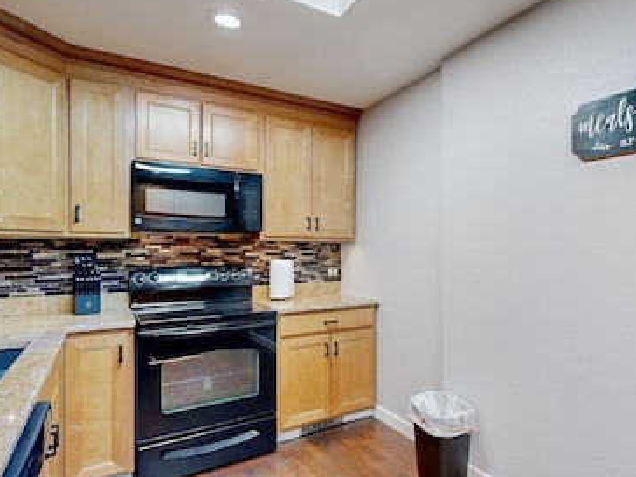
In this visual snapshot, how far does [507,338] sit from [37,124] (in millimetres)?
2631

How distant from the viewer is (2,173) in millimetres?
2491

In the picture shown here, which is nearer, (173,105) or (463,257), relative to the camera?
(463,257)

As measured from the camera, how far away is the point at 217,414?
2723mm

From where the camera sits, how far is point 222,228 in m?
3.09

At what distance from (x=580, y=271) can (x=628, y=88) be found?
74 cm

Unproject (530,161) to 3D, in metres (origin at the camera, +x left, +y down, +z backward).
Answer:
(-0.99, -0.36, -1.89)

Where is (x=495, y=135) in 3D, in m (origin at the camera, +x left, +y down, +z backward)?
(-0.90, -0.52, -2.10)

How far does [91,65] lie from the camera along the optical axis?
2.81 meters

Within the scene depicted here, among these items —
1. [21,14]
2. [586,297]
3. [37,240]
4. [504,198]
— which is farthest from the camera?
[37,240]

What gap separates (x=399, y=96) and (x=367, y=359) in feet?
6.29

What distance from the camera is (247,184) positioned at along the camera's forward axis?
3138 millimetres

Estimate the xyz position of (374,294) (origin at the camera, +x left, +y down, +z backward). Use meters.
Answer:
(-0.46, 0.43, -3.32)

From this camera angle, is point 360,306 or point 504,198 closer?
point 504,198

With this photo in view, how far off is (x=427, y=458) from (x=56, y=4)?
2776 millimetres

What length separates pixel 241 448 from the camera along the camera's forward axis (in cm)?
276

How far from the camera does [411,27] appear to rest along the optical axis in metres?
2.16

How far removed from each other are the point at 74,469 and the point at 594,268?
8.69 ft

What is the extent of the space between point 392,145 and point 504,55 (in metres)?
1.17

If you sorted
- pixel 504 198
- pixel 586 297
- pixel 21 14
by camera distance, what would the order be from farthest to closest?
pixel 21 14 → pixel 504 198 → pixel 586 297

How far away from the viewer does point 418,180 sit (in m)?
2.85

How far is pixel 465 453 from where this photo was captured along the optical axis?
2.16 m

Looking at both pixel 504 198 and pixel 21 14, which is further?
pixel 21 14
